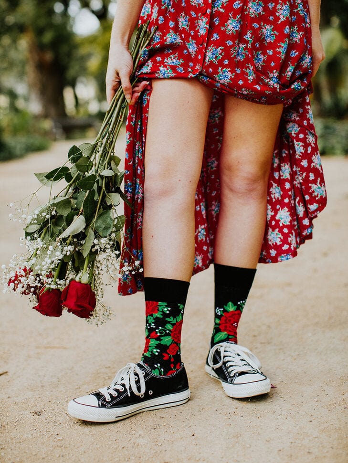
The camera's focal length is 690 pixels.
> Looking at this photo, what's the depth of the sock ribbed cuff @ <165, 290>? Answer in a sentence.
The range from the camera to the sock ribbed cuff @ <165, 290> is 1.43 m.
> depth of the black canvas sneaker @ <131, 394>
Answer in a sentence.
The scene depth at the black canvas sneaker @ <131, 394> is 1.40 m.
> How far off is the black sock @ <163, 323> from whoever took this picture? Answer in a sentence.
The black sock @ <163, 323> lies at roughly 1.43 m from the camera.
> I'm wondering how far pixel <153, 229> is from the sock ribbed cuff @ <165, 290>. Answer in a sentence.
The Euclidean distance from the sock ribbed cuff @ <165, 290> to pixel <153, 229> measures 0.13 m.
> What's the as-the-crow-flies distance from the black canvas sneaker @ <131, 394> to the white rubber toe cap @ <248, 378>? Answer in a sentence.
The distance from the black canvas sneaker @ <131, 394> to the white rubber toe cap @ <248, 378> is 0.25 m.
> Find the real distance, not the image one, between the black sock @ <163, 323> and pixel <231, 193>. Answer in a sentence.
Between the black sock @ <163, 323> and pixel <231, 193>, the distance is 0.34 m.
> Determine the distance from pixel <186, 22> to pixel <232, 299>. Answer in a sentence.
The direct distance between pixel <186, 22> and pixel <232, 299> works out to 0.61 m.
